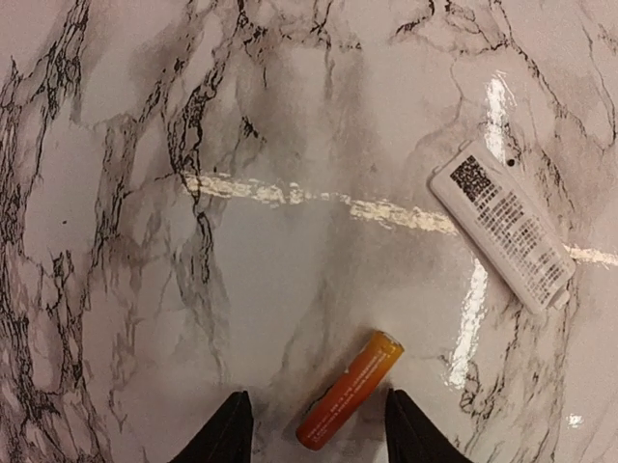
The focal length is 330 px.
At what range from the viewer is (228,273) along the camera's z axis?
0.095 m

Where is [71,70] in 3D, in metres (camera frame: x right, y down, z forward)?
(-0.097, -0.067, 0.093)

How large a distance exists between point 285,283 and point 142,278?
4.7cm

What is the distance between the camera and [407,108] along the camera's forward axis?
0.302 feet

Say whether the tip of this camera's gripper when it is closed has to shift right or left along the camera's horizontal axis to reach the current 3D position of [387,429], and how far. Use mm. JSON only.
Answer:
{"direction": "right", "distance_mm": 22}

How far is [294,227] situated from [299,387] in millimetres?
50

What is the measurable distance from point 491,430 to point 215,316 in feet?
0.353

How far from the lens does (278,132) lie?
93 millimetres

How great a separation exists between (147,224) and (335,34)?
8.6 centimetres

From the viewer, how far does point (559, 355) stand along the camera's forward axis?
0.094m

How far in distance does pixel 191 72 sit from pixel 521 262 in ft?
0.401

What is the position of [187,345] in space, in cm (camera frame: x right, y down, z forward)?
(-4.1, 3.4, 9.6)

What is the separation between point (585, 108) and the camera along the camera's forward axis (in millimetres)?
91

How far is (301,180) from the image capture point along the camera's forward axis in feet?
0.307

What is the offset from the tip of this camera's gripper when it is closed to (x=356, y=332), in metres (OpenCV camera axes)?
(0.011, -0.025, 0.001)

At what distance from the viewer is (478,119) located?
92 millimetres

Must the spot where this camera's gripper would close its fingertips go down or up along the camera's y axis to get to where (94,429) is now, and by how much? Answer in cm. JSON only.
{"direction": "down", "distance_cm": 2.6}

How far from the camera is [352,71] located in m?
0.092

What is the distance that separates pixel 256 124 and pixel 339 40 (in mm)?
39

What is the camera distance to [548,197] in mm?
92

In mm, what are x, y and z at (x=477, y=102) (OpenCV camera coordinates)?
(53, -44, 92)

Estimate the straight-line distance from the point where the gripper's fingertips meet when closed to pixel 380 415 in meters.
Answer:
0.021
